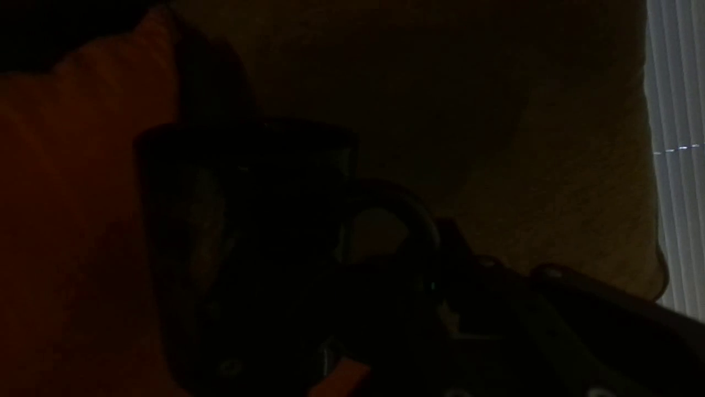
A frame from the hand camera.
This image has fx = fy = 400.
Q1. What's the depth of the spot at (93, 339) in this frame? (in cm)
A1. Its depth is about 18.8 cm.

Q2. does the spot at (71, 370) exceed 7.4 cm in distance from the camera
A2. Yes.

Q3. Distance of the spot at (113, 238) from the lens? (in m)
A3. The depth is 0.208 m.

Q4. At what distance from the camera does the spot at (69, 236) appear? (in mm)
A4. It's 192 mm away.

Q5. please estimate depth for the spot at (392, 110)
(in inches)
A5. Depth: 14.5 in.

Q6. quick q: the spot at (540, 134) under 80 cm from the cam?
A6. Yes.

